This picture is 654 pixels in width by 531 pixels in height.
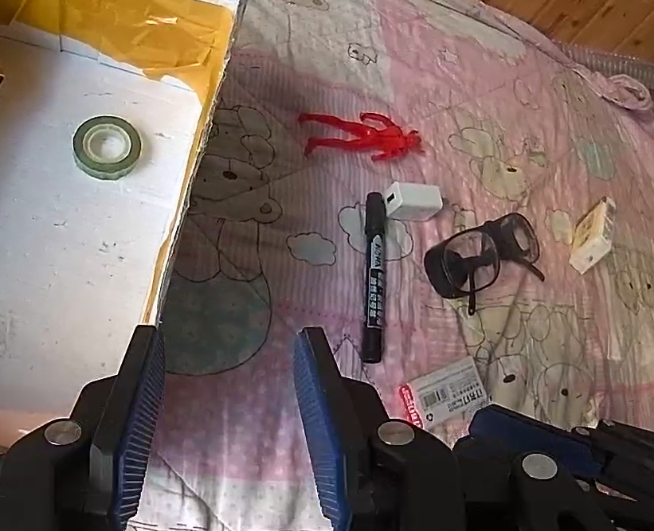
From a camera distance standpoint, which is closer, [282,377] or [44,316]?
[44,316]

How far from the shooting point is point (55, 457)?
0.222 feet

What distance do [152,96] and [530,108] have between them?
47.7 cm

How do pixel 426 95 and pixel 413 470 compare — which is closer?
pixel 413 470

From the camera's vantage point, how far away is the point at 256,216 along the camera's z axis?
0.351 meters

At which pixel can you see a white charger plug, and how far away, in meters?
[416, 198], 0.390 meters

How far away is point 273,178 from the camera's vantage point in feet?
1.214

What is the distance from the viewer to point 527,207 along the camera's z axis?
0.495 meters

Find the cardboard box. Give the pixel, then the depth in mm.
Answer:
(155, 204), 319 mm

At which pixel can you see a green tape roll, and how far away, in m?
(107,148), 0.313 m

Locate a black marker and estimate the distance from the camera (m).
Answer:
(373, 278), 0.364 m

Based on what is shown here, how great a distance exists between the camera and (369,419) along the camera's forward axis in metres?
0.092

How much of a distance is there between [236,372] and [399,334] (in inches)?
5.04

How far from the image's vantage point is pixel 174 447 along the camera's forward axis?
0.889ft

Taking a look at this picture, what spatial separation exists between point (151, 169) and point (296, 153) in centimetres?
12.0

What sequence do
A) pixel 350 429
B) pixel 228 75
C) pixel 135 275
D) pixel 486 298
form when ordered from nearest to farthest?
1. pixel 350 429
2. pixel 135 275
3. pixel 228 75
4. pixel 486 298

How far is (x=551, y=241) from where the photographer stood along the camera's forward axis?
49.5 cm

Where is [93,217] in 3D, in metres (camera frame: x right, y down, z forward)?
(-0.153, -0.030, 0.295)

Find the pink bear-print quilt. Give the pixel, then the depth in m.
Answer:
[506, 56], 0.613 m

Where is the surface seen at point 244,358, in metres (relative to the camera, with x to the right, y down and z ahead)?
(-0.052, 0.061, 0.311)

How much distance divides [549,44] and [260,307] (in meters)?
0.649

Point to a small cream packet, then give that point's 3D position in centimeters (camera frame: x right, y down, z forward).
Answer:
(593,236), at (29.2, -2.3, 47.6)

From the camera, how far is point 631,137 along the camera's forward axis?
716 mm
